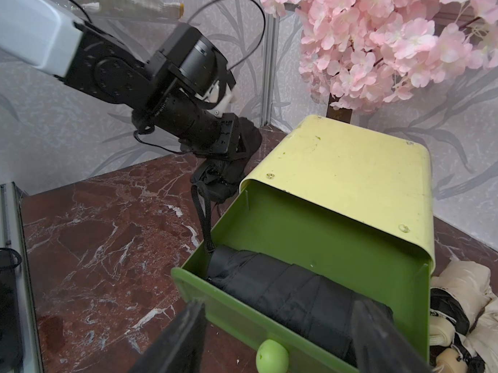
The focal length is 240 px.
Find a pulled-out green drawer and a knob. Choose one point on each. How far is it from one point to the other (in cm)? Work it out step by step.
Pulled-out green drawer: at (239, 321), depth: about 18.2 cm
Knob: at (272, 364), depth: about 16.6 cm
Offset in the image plane: about 3.1 cm
Depth offset = 18.2 - 16.6 = 1.6 cm
Straight-line distance = sqrt(offset in the image plane^2 + depth offset^2) = sqrt(3.1^2 + 1.6^2) = 3.5 cm
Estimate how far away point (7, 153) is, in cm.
51.9
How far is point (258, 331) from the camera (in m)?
0.176
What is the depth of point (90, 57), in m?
0.239
